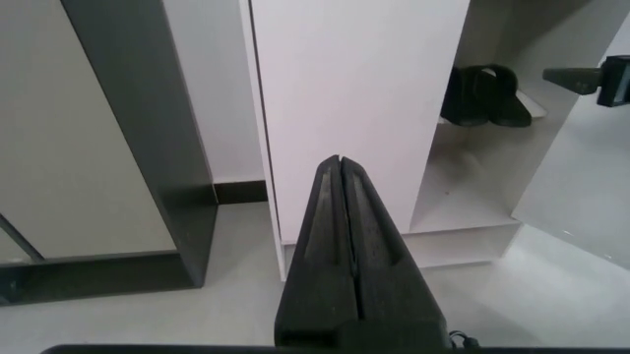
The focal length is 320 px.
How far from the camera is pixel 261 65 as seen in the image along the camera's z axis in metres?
0.378

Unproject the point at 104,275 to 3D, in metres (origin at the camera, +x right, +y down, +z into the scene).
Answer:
(-0.402, 0.182, 0.612)

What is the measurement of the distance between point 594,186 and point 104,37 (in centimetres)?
71.5

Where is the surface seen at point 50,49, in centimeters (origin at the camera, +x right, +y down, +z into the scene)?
(-28.0, -14.0, 33.8)

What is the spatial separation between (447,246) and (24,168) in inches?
28.96

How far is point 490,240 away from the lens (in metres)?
0.671

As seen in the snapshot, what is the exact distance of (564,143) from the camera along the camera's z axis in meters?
0.492

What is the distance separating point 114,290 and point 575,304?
0.899 metres

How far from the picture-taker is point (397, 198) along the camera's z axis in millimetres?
537

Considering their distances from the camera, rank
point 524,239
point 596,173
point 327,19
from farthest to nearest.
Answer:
point 524,239 → point 596,173 → point 327,19

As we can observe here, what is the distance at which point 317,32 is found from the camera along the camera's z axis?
14.08 inches

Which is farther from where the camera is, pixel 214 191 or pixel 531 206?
pixel 214 191

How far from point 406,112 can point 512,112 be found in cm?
19.0

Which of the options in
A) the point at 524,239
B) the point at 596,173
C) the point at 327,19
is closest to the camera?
the point at 327,19

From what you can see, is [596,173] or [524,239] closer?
[596,173]

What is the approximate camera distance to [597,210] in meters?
0.505

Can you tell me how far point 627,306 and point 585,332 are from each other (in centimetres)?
12.2

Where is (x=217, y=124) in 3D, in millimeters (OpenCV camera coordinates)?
(-211, -124, 699)

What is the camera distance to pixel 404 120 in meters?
0.446

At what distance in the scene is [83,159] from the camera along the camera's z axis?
0.428m

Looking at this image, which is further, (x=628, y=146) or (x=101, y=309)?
(x=101, y=309)

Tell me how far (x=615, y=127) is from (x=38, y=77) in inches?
28.90

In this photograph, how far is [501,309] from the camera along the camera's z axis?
0.614 meters
